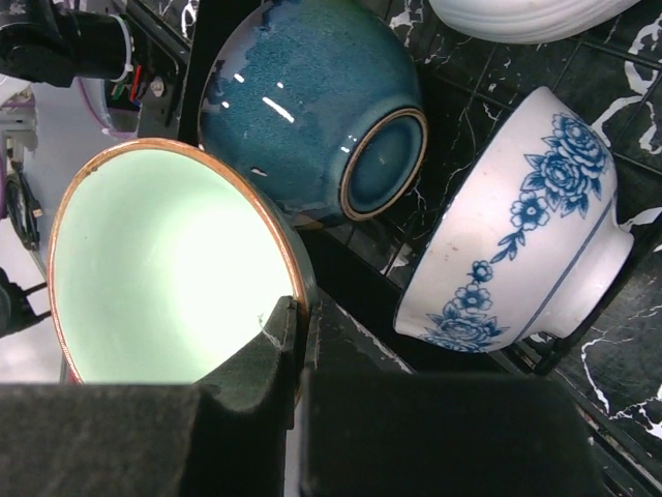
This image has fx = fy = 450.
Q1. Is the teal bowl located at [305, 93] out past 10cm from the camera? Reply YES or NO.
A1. YES

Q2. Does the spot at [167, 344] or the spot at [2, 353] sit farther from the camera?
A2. the spot at [2, 353]

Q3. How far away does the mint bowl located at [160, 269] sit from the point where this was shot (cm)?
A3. about 19.2cm

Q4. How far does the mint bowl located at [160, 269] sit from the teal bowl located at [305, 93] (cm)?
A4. about 9.6cm

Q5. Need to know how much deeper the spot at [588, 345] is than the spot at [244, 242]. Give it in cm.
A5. about 6.3cm

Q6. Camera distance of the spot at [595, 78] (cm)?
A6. about 21.3cm

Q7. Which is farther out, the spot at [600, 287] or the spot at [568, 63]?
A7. the spot at [568, 63]

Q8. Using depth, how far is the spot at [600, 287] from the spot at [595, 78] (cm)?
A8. about 11.6cm

